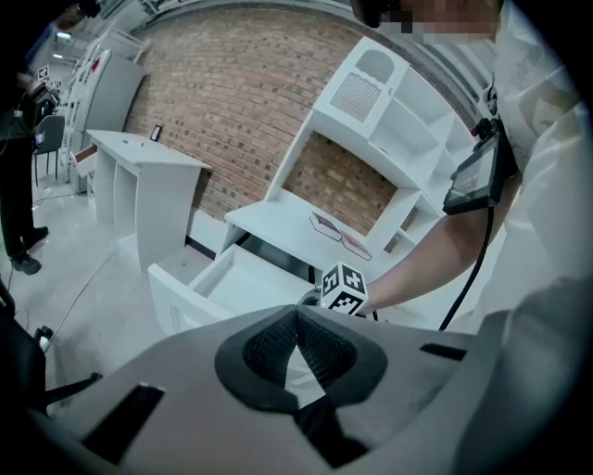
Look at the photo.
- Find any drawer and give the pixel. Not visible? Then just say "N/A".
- [232, 278]
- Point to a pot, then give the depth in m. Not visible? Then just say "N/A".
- N/A
